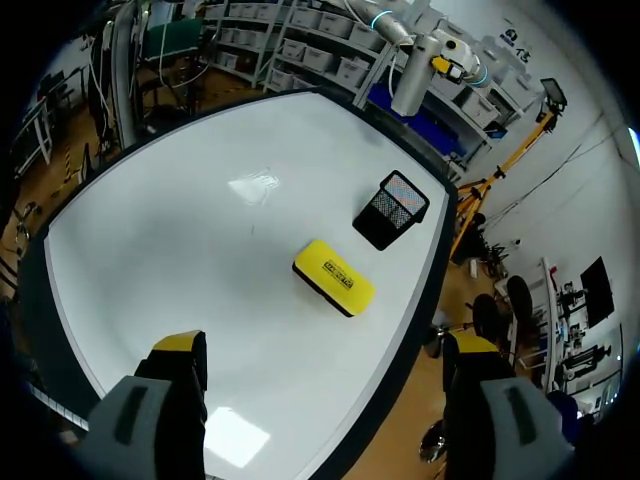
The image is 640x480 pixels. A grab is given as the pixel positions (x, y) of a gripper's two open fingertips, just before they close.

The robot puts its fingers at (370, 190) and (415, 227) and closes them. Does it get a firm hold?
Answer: Yes

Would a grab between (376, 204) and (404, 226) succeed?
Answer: No

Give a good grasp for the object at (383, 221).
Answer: [[375, 185], [417, 224]]

